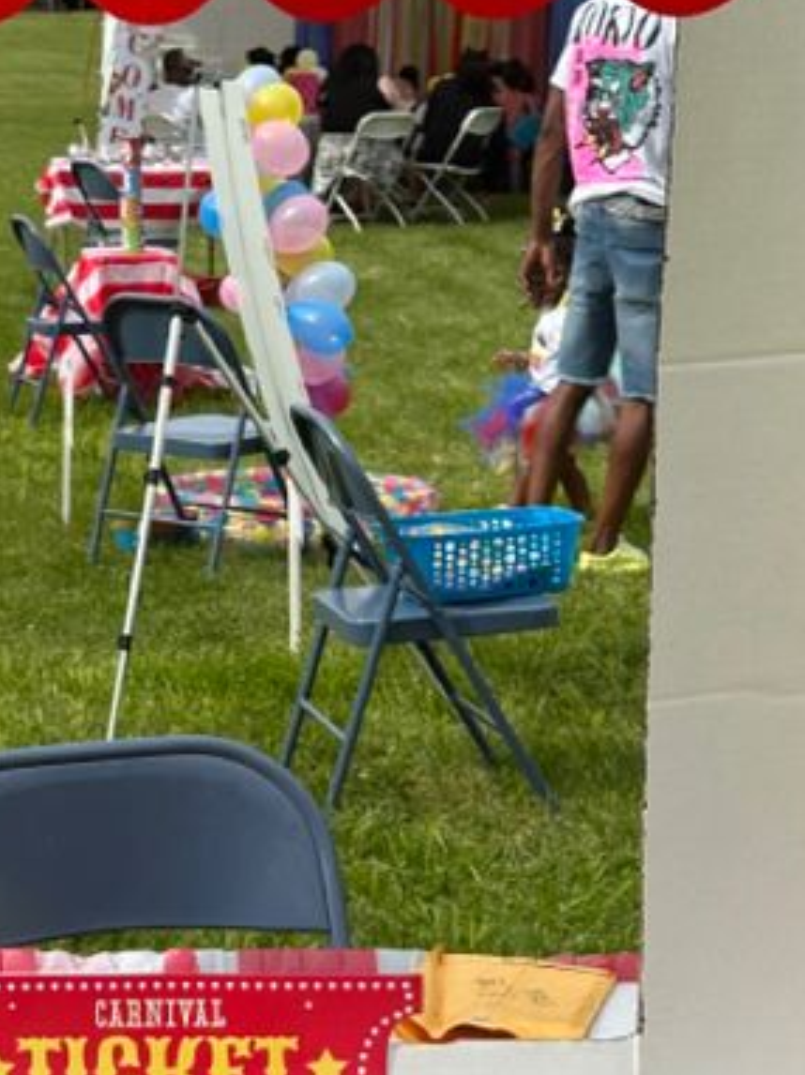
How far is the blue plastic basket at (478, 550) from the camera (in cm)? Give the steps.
Edge pixels: (399, 540), (581, 526)
Physical size ≈ 28.6 cm
Size in the image = √((581 − 399)² + (540 − 526)²) = 183 px
Focal length ≈ 2770 px
Distance from the camera = focal length × physical size ÷ size in the image = 2770 × 28.6 ÷ 183 = 432.9 cm
